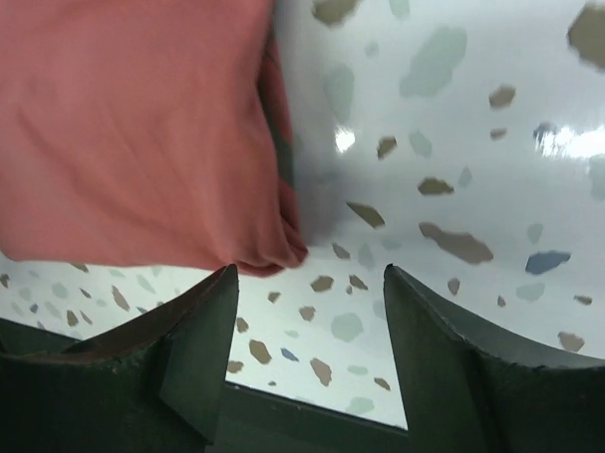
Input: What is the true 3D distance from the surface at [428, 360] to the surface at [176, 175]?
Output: 0.126 meters
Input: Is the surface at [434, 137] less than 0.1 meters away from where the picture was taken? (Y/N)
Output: N
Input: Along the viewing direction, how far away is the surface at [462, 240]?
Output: 0.158 meters
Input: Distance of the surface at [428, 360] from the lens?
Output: 0.092 meters
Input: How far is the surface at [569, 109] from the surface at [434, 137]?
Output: 0.044 meters
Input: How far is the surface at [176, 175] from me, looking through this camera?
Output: 0.169 meters
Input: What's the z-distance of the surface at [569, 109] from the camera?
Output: 0.124 meters
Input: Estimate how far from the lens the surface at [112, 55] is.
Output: 0.154 meters
